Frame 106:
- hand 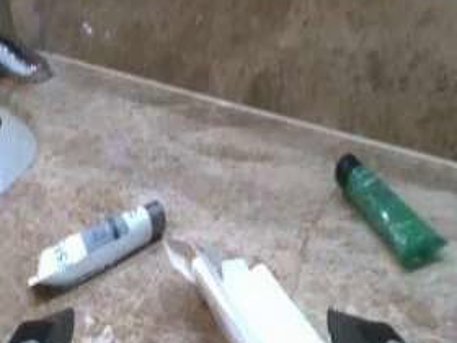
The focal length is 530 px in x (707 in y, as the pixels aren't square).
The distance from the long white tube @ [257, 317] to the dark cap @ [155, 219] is 119 millimetres.
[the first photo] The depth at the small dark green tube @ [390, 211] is 426 millimetres.
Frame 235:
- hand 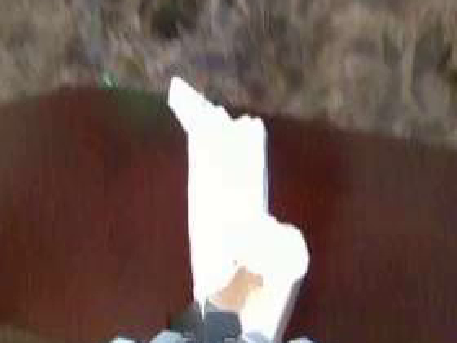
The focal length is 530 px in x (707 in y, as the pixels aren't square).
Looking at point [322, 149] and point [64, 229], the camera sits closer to point [322, 149].
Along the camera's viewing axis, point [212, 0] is 348 millimetres out.
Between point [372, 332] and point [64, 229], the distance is 335 millimetres.
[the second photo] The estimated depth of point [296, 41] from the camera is 360 millimetres.
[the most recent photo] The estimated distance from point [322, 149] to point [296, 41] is 115 millimetres.
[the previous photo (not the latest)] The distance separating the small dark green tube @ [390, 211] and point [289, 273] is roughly 91 millimetres.
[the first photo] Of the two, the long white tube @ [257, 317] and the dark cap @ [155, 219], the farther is the dark cap.
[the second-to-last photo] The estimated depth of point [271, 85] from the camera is 601 millimetres.
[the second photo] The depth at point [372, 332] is 575 millimetres.
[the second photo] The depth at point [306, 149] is 461 millimetres.
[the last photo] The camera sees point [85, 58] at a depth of 376 millimetres.
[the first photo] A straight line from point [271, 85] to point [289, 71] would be 26 millimetres long.
